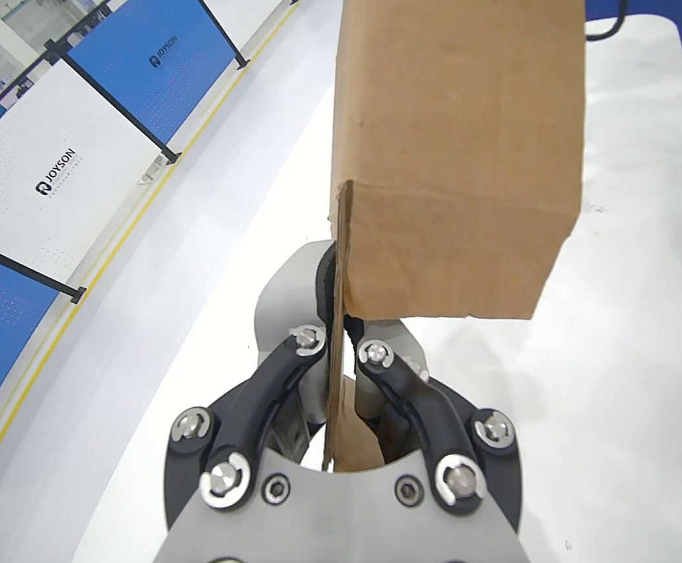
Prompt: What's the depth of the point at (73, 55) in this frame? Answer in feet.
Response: Maybe 6.4 ft.

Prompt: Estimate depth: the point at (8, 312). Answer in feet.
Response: The depth is 6.1 ft.

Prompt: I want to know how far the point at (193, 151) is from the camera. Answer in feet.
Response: It's 8.3 ft away.

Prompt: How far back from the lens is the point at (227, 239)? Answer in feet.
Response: I'd say 5.6 ft.

